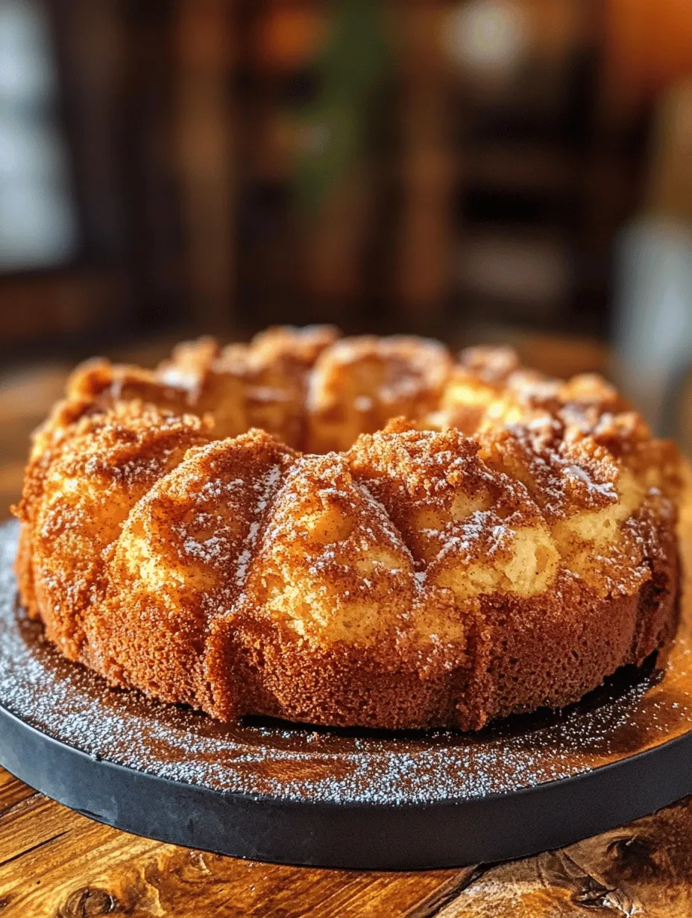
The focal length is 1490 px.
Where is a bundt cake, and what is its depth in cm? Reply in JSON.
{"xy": [349, 529], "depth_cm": 54.2}
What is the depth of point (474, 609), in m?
0.542
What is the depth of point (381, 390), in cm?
64.3
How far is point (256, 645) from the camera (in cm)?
54.0
